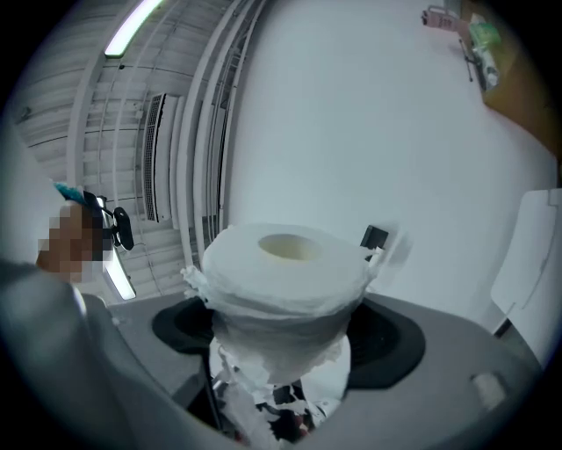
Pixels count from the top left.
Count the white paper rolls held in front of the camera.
One roll

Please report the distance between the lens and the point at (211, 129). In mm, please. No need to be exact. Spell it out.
one thousand two hundred nine millimetres

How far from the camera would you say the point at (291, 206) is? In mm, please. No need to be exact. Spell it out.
nine hundred twenty-three millimetres

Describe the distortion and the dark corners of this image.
The picture has a strong wide-angle fisheye look, with curved lines and blacked-out corners.

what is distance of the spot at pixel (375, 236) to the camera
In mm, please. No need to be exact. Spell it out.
five hundred seventy-four millimetres

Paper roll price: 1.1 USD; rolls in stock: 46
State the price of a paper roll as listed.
The listed price of a paper roll is 1.1 USD.

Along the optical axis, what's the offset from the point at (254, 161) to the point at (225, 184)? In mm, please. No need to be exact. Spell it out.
four hundred forty-nine millimetres

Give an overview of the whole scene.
A gripper holds a white paper roll with ragged, torn edges in front of a plain pale wall. On the left are a ceiling with bright strip lights and a person whose face is pixelated. A few items sit by a brown surface at the upper right.

